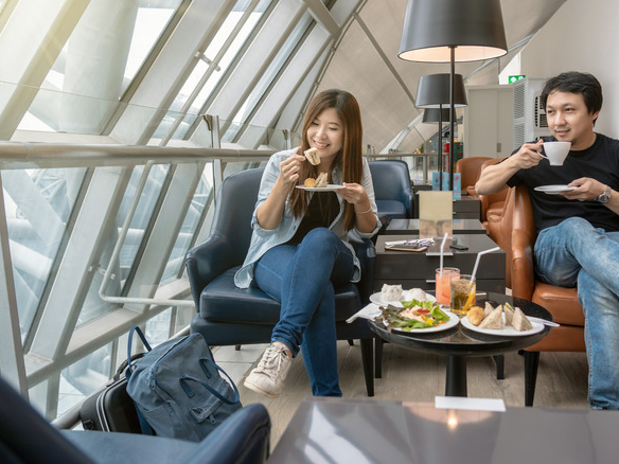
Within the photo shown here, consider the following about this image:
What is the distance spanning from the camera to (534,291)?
7.08 feet

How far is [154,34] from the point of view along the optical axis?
4.02 metres

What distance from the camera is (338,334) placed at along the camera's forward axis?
7.34 ft

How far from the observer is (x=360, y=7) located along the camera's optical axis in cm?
773

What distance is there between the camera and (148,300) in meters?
2.83

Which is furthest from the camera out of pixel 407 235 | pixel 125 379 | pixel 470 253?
pixel 407 235

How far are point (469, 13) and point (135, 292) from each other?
6.87 ft

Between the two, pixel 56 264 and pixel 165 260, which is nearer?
pixel 56 264

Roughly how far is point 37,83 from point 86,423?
2.05m

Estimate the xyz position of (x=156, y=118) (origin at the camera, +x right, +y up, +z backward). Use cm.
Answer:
(-71, 53, -272)

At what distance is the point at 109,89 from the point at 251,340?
7.75 ft

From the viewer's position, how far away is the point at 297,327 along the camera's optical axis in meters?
1.87

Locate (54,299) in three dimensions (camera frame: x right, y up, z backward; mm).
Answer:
(-963, -255, -2236)

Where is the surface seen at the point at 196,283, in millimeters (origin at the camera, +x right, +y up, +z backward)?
(-442, -203, -2283)

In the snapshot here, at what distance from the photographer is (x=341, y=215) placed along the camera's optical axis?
94.2 inches

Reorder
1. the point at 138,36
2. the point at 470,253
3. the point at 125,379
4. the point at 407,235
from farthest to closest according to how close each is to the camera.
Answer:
the point at 138,36 > the point at 407,235 > the point at 470,253 > the point at 125,379

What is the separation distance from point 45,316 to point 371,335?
4.00 feet

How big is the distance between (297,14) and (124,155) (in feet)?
13.0

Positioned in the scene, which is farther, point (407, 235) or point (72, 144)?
point (407, 235)

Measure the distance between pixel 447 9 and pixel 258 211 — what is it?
136cm

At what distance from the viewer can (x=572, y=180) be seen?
232 cm

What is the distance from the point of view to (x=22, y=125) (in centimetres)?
183

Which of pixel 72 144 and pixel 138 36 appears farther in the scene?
pixel 138 36
